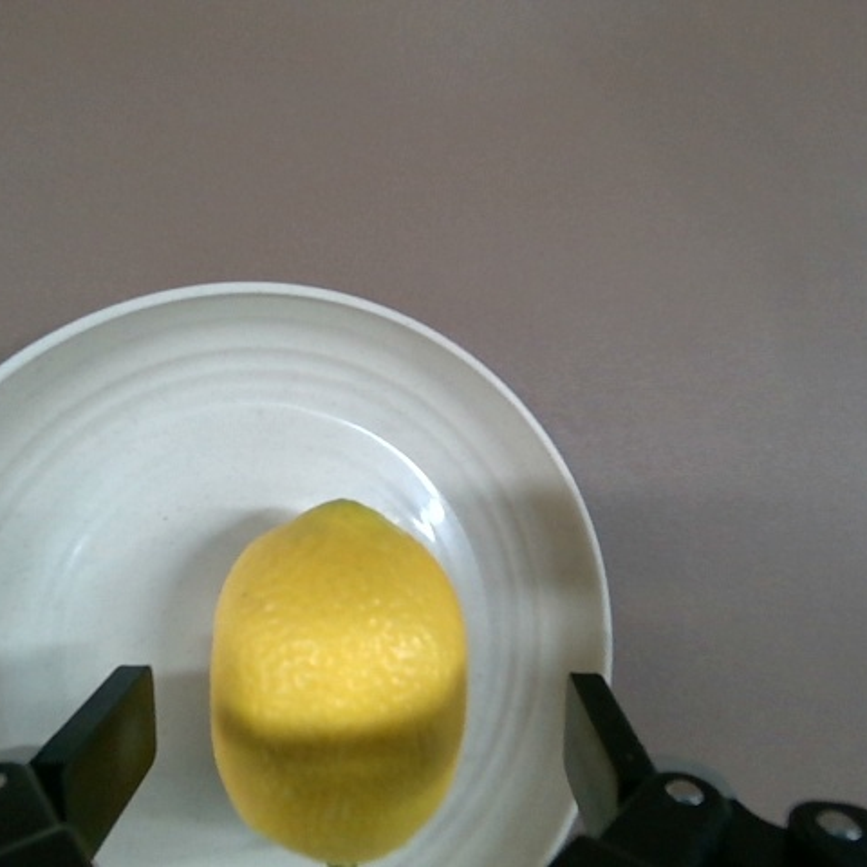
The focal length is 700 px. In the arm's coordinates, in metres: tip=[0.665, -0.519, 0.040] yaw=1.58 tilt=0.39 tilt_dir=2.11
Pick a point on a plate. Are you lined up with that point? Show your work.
Plate: at (51, 542)
Where the gripper would land: (360, 705)
Gap right in the picture ~ -0.072 m
Gap up in the picture ~ 0.039 m
Picture right, in the arm's axes = (cos(yaw), sin(yaw)) = (cos(1.58), sin(1.58)) = (-0.009, 1.000)
Picture up, in the arm's axes = (-sin(yaw), cos(yaw)) = (-1.000, -0.009)
Move = gap right * picture right + gap up * picture up = -0.072 * (-0.009, 1.000) + 0.039 * (-1.000, -0.009) = (-0.038, -0.072) m
Target = tip + move = (0.665, -0.519) + (-0.038, -0.072) = (0.627, -0.591) m
Distance to move = sqrt((-0.038)**2 + (-0.072)**2) = 0.081 m
Lined up (within 0.02 m)? 0.081 >= 0.02, so no
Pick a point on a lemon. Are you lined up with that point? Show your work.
Lemon: at (340, 642)
Where the gripper would land: (360, 705)
Gap right in the picture ~ -0.010 m
Gap up in the picture ~ 0.019 m
Picture right, in the arm's axes = (cos(yaw), sin(yaw)) = (cos(1.58), sin(1.58)) = (-0.009, 1.000)
Picture up, in the arm's axes = (-sin(yaw), cos(yaw)) = (-1.000, -0.009)
Move = gap right * picture right + gap up * picture up = -0.010 * (-0.009, 1.000) + 0.019 * (-1.000, -0.009) = (-0.019, -0.010) m
Target = tip + move = (0.665, -0.519) + (-0.019, -0.010) = (0.646, -0.529) m
Distance to move = sqrt((-0.019)**2 + (-0.010)**2) = 0.021 m
Lined up (within 0.02 m)? 0.021 >= 0.02, so no
